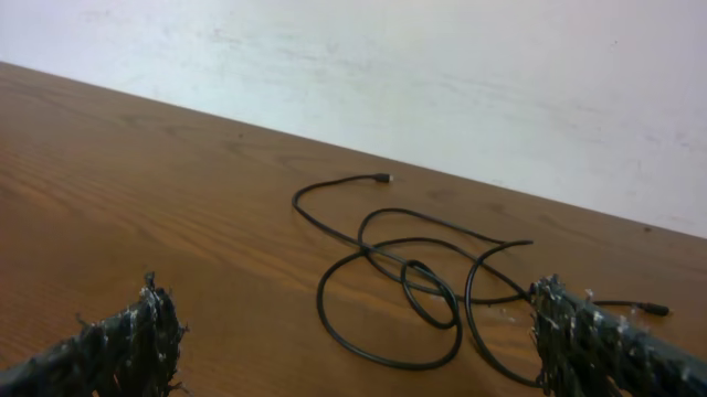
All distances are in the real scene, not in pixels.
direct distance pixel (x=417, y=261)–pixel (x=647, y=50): 437 mm
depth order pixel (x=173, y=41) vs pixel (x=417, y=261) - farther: Pixel (x=173, y=41)
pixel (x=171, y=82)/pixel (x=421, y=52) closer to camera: Pixel (x=421, y=52)
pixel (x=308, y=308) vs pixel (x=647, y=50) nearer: Pixel (x=308, y=308)
